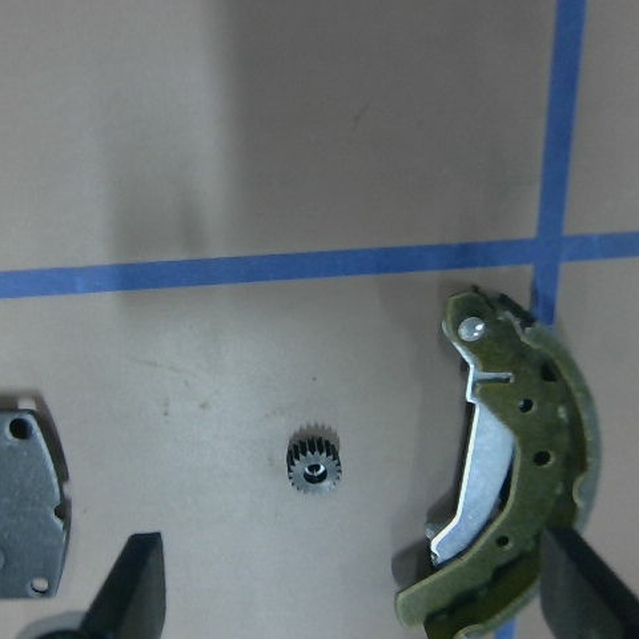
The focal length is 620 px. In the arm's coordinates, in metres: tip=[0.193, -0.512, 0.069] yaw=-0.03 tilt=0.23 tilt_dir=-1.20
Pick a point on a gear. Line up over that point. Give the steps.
Gear: at (313, 455)
Spot straight below the gripper: (311, 396)
Offset right in the image ≈ 0.000 m
Offset up in the image ≈ -0.022 m
Image right, in the arm's axes = (cos(yaw), sin(yaw)) = (cos(-0.03), sin(-0.03)) = (1.000, -0.030)
Image up, in the arm's axes = (-sin(yaw), cos(yaw)) = (0.030, 1.000)
Move = offset right × image right + offset up × image up = 0.000 × (1.000, -0.030) + (-0.022) × (0.030, 1.000) = (-0.001, -0.022) m
Goal = tip + move = (0.193, -0.512) + (-0.001, -0.022) = (0.192, -0.534) m
Length of the move = √((-0.001)² + (-0.022)²) = 0.022 m
Lined up before moving (within 0.02 m)? 0.022 ≥ 0.02, so no
